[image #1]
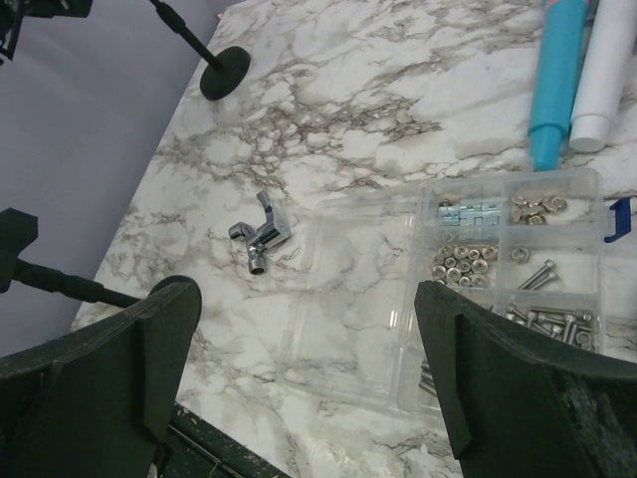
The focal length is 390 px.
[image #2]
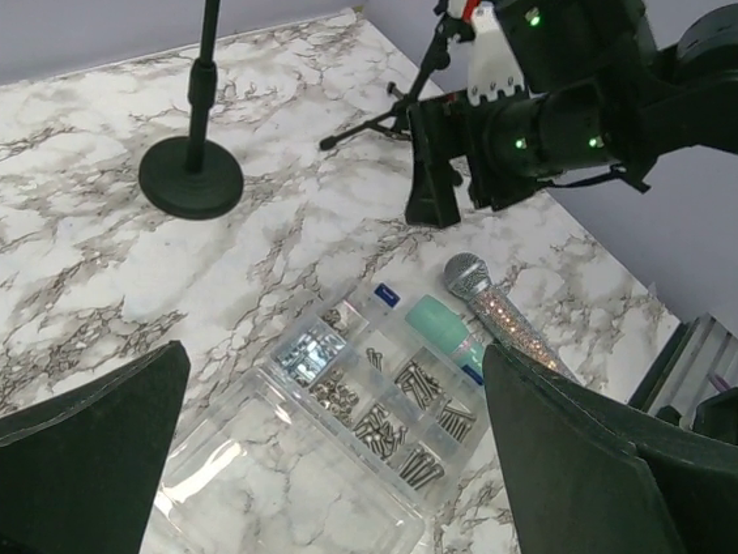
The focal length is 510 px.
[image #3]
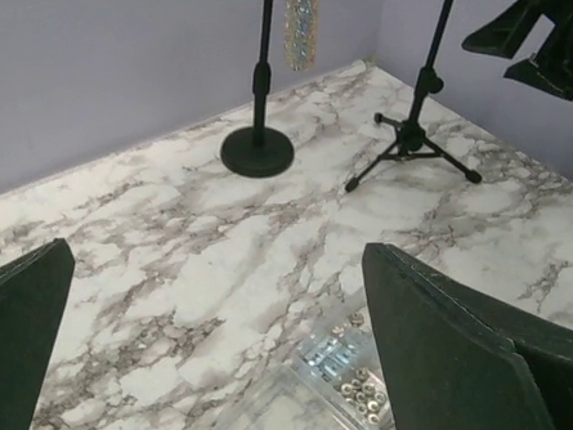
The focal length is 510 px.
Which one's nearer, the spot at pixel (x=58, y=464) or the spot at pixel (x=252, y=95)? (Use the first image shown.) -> spot at pixel (x=58, y=464)
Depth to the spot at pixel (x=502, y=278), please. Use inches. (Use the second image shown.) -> 25.6
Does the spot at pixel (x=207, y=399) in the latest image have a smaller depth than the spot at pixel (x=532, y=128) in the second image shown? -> no
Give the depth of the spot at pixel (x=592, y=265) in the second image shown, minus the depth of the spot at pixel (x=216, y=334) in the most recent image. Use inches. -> 7.4
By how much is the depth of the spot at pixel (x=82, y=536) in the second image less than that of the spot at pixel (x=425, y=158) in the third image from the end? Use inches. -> 12.7
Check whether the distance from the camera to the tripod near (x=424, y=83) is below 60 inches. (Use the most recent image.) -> yes
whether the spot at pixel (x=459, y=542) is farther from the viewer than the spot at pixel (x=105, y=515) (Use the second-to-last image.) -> yes
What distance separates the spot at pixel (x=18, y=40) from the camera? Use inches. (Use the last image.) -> 22.0
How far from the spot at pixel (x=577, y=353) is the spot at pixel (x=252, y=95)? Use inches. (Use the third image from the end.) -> 25.1
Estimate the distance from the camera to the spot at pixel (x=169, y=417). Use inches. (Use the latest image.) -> 18.7
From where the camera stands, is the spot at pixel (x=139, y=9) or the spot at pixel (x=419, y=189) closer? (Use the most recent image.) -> spot at pixel (x=139, y=9)
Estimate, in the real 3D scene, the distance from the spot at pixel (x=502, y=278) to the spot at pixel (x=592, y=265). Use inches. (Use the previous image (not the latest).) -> 6.6
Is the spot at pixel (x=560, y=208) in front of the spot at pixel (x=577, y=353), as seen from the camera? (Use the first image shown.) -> no
